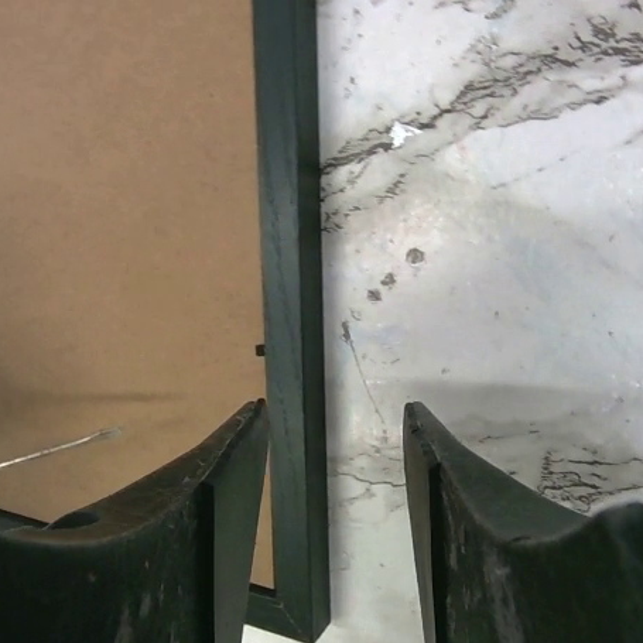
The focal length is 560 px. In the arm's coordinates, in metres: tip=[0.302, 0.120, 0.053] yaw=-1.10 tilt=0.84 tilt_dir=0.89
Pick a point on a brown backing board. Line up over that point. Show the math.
Brown backing board: pixel (82, 240)
Going straight down, the gripper lands at: (392, 387)
Error right in the picture ≈ -0.127 m
Error up in the picture ≈ 0.053 m
Picture right, in the arm's axes = (cos(yaw), sin(yaw)) = (cos(-1.10), sin(-1.10)) = (0.454, -0.891)
Picture up, in the arm's axes = (-sin(yaw), cos(yaw)) = (0.891, 0.454)
Move = error right × picture right + error up × picture up = -0.127 × (0.454, -0.891) + 0.053 × (0.891, 0.454) = (-0.010, 0.137) m
Target = tip + move = (0.302, 0.120) + (-0.010, 0.137) = (0.292, 0.257) m
Distance to move = √((-0.010)² + 0.137²) = 0.137 m
Lined up to begin with (within 0.02 m)? 0.137 ≥ 0.02, so no
